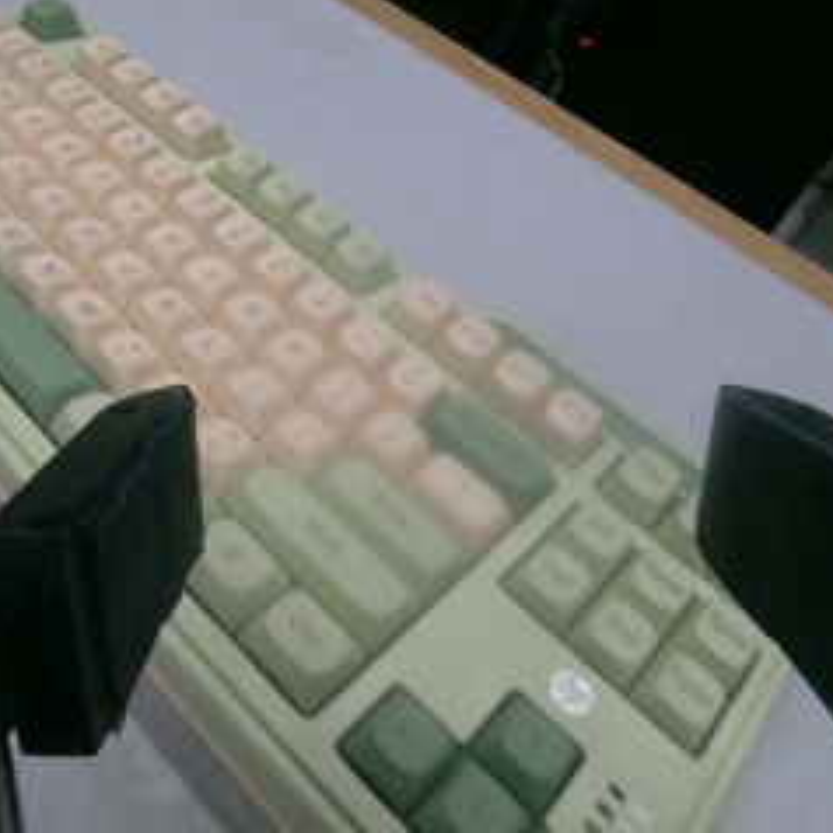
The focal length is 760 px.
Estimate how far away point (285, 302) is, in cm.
23.0
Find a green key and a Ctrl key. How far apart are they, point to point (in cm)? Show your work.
Green key: at (400, 750), depth ≈ 14.7 cm
Ctrl key: at (295, 642), depth ≈ 15.6 cm
Offset in the image plane ≈ 2.8 cm
Depth offset = 15.6 - 14.7 = 0.9 cm
Straight-line distance = √(offset in the image plane² + depth offset²) = √(2.8² + 0.9²) = 2.9 cm
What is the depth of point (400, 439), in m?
0.202
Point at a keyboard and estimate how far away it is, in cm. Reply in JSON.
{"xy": [460, 656], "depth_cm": 17.1}
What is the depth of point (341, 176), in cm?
35.3
